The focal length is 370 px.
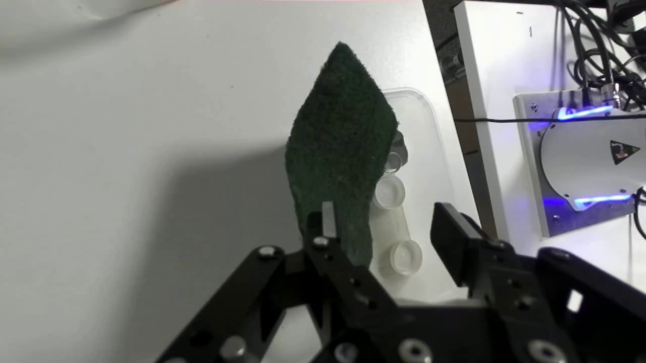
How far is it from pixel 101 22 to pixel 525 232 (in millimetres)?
621

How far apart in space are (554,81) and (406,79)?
467mm

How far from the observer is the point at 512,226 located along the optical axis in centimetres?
59.1

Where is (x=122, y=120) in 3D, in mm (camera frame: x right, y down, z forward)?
(-143, -45, 263)

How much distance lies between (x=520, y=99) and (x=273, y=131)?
1.618ft

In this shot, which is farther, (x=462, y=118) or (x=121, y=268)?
(x=462, y=118)

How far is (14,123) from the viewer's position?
24.0cm

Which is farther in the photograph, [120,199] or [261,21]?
[261,21]

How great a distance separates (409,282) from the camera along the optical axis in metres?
0.331

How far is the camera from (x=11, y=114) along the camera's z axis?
240 mm

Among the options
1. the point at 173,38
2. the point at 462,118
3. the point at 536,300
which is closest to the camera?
the point at 536,300

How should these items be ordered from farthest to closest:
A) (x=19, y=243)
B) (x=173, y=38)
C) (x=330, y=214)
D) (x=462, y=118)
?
(x=462, y=118)
(x=173, y=38)
(x=19, y=243)
(x=330, y=214)

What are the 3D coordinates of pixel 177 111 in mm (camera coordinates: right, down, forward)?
(-110, -54, 276)

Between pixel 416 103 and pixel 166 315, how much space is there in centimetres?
27.8

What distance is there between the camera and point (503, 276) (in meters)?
0.105

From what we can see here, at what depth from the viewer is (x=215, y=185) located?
0.920 feet

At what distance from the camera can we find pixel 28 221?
0.238 meters

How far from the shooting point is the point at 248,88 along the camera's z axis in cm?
29.7

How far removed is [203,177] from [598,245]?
2.309ft

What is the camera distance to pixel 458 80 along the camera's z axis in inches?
26.65

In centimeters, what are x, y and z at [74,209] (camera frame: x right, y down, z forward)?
(-16.7, 1.8, 24.7)

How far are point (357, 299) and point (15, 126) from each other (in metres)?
0.264

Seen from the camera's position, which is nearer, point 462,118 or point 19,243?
point 19,243
